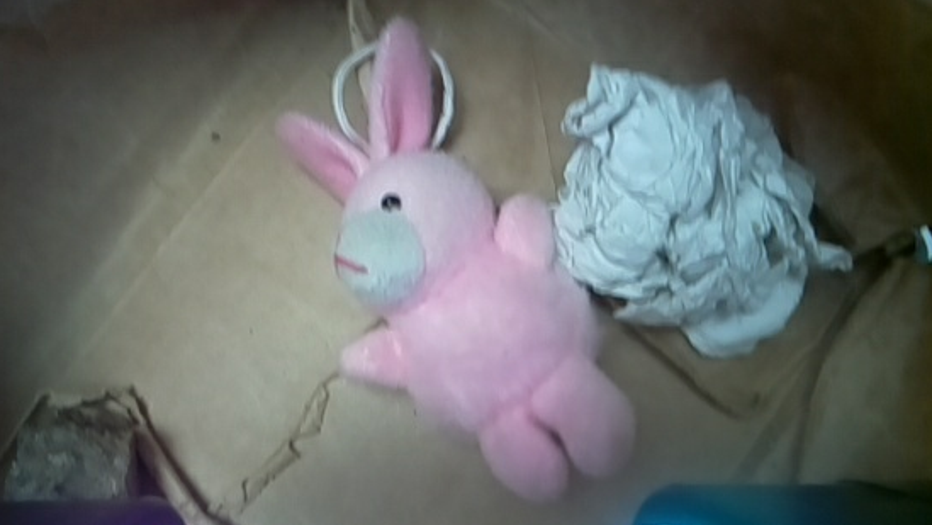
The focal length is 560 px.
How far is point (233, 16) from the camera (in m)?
0.150
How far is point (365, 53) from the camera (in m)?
0.130
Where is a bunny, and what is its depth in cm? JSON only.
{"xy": [486, 340], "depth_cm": 10.9}
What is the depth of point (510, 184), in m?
0.144
